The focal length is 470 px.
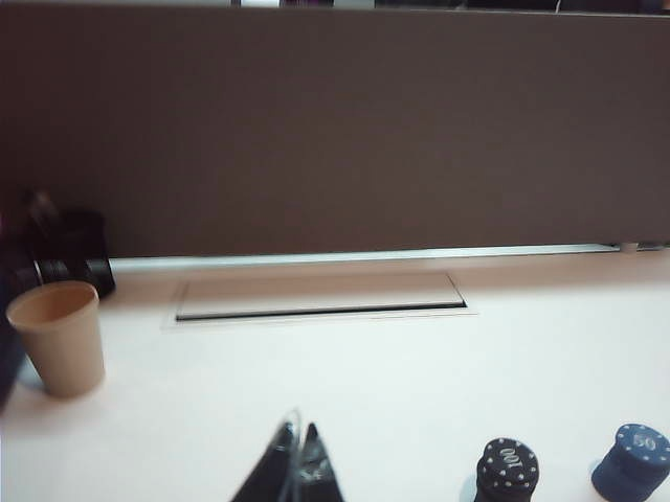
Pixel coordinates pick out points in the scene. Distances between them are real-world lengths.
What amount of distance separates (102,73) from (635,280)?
0.758 metres

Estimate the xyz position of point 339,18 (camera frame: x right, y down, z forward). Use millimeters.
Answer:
(-5, -273, 556)

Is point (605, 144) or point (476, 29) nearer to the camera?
point (476, 29)

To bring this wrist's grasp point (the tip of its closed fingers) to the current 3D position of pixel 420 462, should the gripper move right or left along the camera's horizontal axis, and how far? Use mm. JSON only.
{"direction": "right", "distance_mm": 74}

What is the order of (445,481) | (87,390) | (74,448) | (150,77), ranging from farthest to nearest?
(150,77)
(87,390)
(74,448)
(445,481)

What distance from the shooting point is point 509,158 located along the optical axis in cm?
66.7

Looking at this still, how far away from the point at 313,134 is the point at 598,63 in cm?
37.8

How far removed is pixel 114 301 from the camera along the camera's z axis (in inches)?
24.72

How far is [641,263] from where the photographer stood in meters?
0.740

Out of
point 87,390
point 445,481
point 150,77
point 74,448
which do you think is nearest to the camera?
point 445,481

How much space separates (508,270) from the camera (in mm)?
715

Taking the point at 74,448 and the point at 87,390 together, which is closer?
the point at 74,448

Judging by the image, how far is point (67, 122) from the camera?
582 mm

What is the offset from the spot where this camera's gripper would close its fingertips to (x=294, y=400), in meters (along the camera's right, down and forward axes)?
(-0.040, 0.109, 0.378)

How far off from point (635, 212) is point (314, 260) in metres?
0.498

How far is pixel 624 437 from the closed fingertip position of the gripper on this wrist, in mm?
365

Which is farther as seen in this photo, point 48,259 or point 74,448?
point 48,259

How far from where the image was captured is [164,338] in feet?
1.833

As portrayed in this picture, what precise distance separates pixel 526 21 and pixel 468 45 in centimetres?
7.3

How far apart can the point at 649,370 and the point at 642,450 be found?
0.196 metres

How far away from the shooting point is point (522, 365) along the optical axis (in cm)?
52.2

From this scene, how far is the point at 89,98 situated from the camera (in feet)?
1.871

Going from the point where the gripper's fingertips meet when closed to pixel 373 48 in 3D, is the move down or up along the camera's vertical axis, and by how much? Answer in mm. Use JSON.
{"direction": "up", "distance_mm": 285}

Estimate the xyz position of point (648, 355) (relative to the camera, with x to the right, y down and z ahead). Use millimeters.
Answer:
(344, 116, 540)

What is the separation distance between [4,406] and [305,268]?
1.282 feet

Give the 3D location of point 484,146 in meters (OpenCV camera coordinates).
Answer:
(0.192, -0.145, 0.654)

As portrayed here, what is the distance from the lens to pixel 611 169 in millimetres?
692
